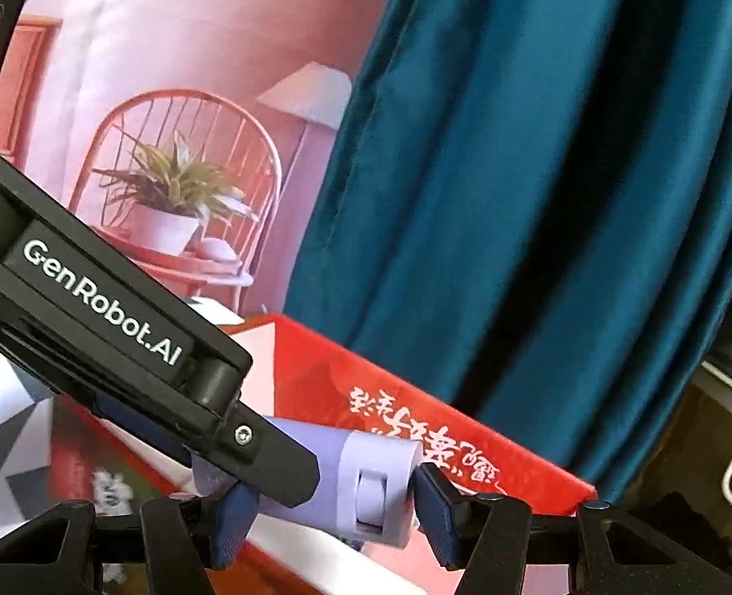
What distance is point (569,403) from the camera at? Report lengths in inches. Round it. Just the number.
18
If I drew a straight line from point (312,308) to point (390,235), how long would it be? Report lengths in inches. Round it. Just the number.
6
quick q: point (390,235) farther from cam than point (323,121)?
No
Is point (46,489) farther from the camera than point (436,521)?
Yes
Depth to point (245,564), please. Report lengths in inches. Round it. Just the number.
7
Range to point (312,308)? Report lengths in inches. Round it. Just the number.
24
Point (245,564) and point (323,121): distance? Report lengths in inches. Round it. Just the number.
35
